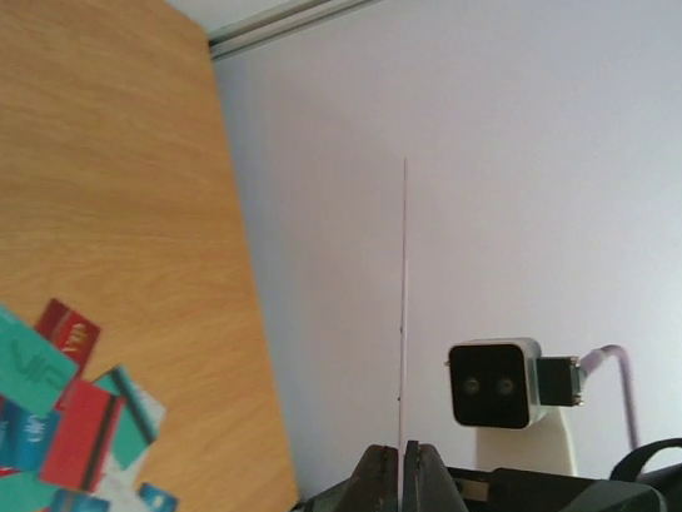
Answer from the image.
What's the red VIP card @ (x=76, y=456)'s width, in mm? Roughly is fine. Just the number.
Answer:
47
Camera distance of the red VIP card @ (x=76, y=456), in mm? Roughly is fine. Just the number.
Answer:
408
